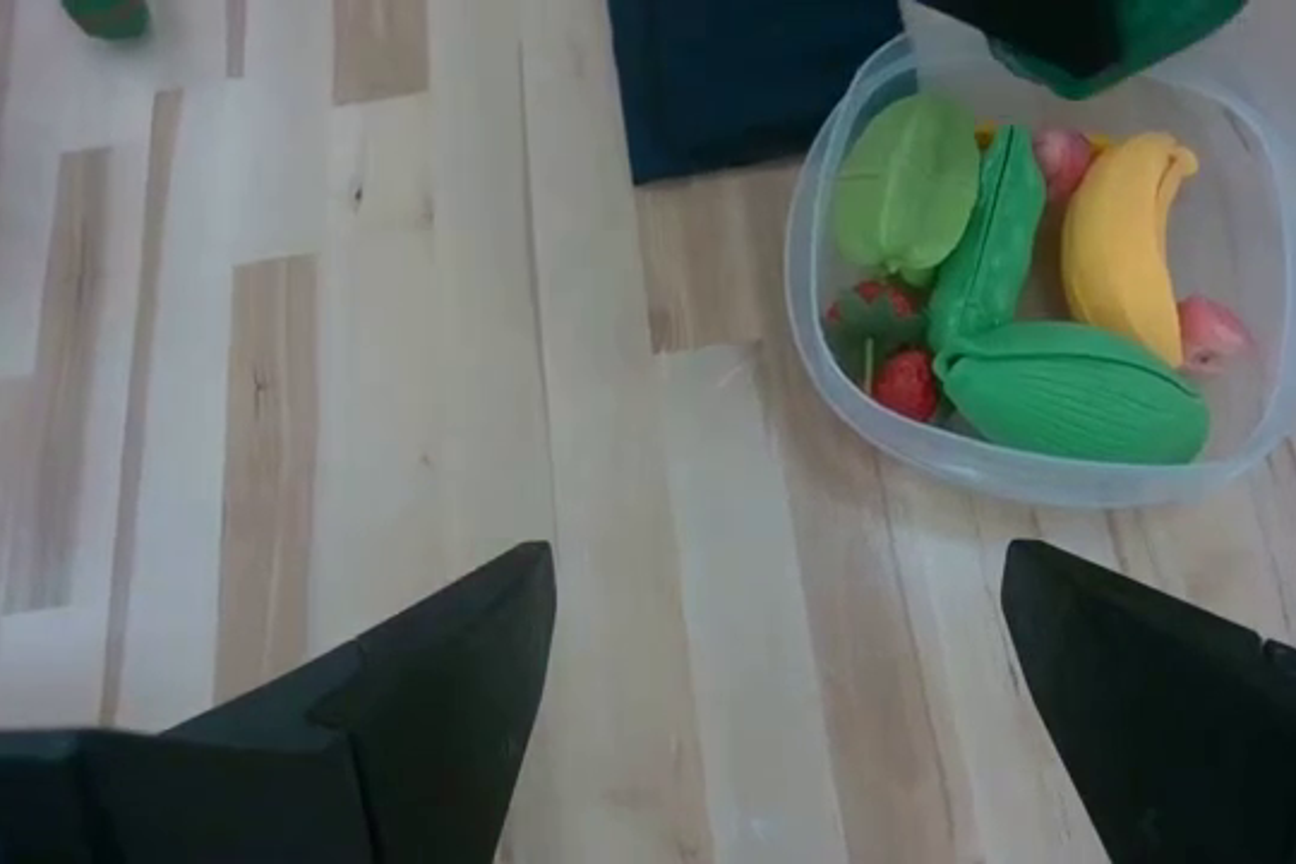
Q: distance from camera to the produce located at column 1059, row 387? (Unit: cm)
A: Roughly 23.9 centimeters.
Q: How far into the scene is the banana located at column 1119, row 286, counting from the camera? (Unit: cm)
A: Roughly 27.0 centimeters.
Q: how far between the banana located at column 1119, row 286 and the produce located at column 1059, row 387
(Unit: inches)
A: Roughly 2.3 inches.
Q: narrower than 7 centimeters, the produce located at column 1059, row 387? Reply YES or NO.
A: YES.
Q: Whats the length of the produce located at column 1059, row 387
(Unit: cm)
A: Roughly 9.0 centimeters.
